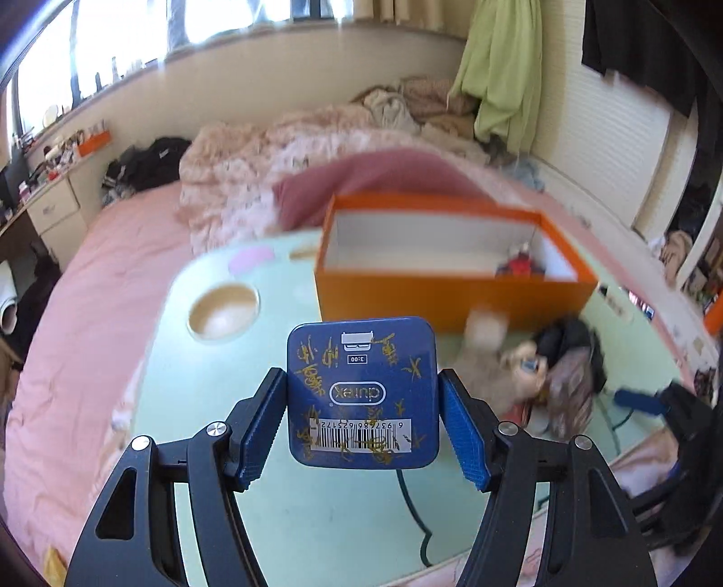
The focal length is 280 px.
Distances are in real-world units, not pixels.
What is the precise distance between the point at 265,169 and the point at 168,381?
677 mm

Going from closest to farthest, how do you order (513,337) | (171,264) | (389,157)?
1. (513,337)
2. (389,157)
3. (171,264)

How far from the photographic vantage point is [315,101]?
1.078m

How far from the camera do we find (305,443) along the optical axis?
0.326 feet

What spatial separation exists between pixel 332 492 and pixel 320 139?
0.701 meters

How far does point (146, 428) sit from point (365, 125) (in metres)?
1.238

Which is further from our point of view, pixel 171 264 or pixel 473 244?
pixel 171 264

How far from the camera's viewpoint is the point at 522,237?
31.1cm

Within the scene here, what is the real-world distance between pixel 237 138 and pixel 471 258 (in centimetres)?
116.2

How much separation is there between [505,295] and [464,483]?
0.485 feet

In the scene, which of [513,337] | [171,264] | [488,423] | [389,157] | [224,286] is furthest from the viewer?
[171,264]

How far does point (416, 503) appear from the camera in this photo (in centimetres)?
15.3

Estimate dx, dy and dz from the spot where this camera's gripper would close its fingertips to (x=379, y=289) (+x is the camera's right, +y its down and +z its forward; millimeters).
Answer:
(13, -47, 71)

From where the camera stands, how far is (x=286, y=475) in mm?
166

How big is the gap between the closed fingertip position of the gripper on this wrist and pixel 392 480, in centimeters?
9.5

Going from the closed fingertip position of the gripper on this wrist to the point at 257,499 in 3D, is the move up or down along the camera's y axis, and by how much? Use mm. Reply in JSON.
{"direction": "down", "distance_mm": 100}

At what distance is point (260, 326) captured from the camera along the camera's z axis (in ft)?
0.848

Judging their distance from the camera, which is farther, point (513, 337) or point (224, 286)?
point (224, 286)

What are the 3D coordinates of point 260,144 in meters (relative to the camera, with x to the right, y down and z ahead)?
(-0.410, -0.662, 0.949)

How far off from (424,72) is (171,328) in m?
1.525

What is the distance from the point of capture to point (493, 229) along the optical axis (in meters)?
0.311

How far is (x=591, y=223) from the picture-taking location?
726 mm

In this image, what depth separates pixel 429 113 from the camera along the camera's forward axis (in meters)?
1.021

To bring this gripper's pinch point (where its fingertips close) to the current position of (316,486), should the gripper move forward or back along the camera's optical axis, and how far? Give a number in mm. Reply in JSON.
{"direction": "forward", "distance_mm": 32}

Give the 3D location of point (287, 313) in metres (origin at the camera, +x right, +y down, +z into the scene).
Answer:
(-0.073, 0.006, 0.270)

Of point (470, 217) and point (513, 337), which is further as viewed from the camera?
point (470, 217)

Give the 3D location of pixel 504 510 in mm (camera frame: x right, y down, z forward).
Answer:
(32, 46, 44)
